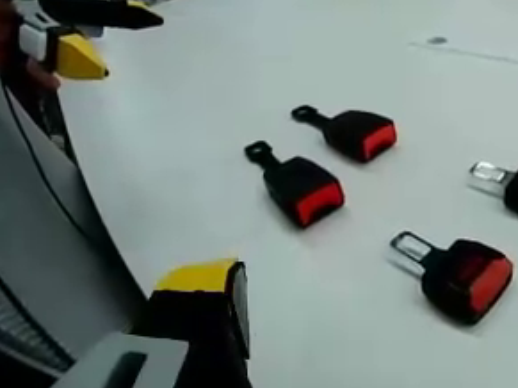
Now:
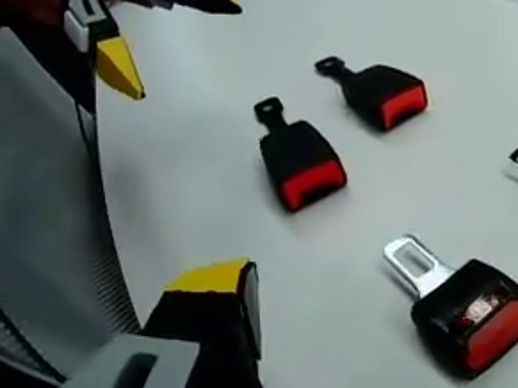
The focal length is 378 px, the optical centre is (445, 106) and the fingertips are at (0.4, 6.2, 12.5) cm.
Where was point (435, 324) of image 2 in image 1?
[444, 283]
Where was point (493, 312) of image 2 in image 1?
[482, 268]
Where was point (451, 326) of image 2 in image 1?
[456, 283]
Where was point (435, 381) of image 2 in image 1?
[446, 330]
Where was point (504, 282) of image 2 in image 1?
[485, 249]
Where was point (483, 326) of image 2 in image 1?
[477, 278]
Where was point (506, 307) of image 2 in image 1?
[490, 264]
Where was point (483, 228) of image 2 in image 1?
[458, 223]
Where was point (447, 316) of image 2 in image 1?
[451, 277]
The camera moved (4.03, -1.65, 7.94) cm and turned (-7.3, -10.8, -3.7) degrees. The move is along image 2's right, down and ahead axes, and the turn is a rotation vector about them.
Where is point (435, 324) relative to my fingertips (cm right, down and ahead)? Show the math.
In image 1: (444, 283)
Lens distortion: too large to triangulate
Depth by eye ≈ 15.7 cm
Right of the camera ≈ -0.5 cm
Down from the camera ≈ 10.3 cm
From the fingertips = (right, down, depth) - fingertips = (-0.5, 10.3, 15.7) - (0.4, 6.2, 12.5) = (-0.9, 4.1, 3.2) cm
Would closing now pinch that exact spot? no
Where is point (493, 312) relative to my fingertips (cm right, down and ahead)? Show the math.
In image 1: (482, 268)
Lens distortion: too large to triangulate
Depth by eye ≈ 15.7 cm
Right of the camera ≈ 2.3 cm
Down from the camera ≈ 9.7 cm
From the fingertips = (right, down, depth) - fingertips = (2.3, 9.7, 15.7) - (0.4, 6.2, 12.5) = (1.9, 3.5, 3.2) cm
Would closing now pinch that exact spot? no
